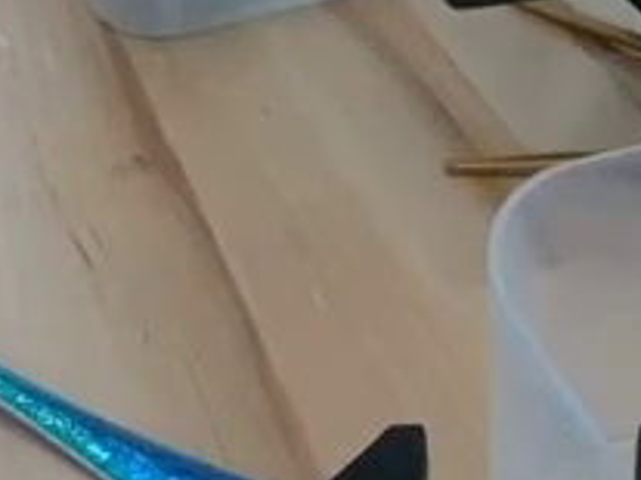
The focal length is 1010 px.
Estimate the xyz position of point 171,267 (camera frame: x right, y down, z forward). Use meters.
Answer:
(-0.035, 0.007, 0.254)

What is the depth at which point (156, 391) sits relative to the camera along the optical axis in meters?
0.23

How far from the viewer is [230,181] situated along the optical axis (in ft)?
0.91

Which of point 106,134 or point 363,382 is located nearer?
point 363,382

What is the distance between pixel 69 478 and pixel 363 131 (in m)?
0.13

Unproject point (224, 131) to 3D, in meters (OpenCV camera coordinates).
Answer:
(-0.026, -0.030, 0.292)

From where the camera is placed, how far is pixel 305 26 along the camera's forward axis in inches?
12.98

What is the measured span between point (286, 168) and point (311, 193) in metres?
0.01

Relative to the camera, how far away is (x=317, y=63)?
0.32 metres

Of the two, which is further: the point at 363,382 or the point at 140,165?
the point at 140,165

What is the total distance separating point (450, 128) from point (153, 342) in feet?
0.36

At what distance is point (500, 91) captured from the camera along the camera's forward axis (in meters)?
0.31

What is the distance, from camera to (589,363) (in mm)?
230

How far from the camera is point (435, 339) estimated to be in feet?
0.78

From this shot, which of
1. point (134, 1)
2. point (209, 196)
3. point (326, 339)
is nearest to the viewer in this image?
point (326, 339)

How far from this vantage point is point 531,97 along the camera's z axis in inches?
11.95

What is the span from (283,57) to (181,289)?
10.0 centimetres

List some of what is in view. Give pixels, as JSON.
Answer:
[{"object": "clear container", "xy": [521, 314]}]
